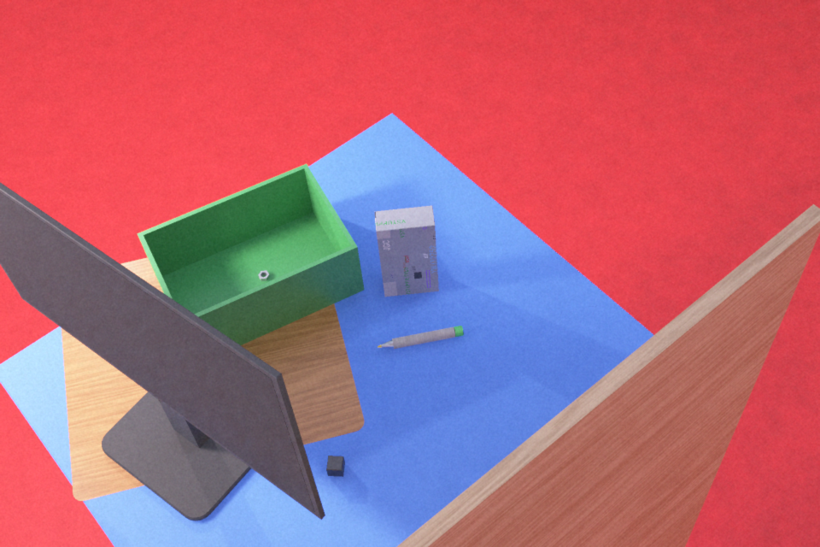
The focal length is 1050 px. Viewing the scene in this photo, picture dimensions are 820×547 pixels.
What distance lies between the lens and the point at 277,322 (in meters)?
1.709

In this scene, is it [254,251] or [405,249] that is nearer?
[405,249]

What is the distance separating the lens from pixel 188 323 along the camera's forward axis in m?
1.131

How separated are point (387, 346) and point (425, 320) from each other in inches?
3.22

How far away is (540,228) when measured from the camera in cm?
282.0

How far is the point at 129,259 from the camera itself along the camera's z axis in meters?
2.837

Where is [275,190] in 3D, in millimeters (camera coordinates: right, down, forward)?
(-226, -140, 1768)

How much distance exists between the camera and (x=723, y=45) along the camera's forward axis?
10.438ft

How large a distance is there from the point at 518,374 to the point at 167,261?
2.025 ft

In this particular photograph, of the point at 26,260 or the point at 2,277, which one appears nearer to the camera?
the point at 26,260

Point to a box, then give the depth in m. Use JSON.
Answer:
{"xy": [407, 250], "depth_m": 1.649}

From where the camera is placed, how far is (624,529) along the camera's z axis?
1583 millimetres

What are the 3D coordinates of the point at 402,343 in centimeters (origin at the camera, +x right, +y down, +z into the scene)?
(-1.2, 11.1, 167.7)

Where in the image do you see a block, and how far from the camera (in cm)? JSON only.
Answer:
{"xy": [336, 466], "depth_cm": 155.0}

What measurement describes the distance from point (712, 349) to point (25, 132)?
2460 mm

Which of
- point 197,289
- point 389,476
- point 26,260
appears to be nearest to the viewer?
point 26,260

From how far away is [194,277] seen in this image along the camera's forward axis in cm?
178.9

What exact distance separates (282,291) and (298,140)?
57.72 inches

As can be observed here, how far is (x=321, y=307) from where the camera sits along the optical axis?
68.34 inches
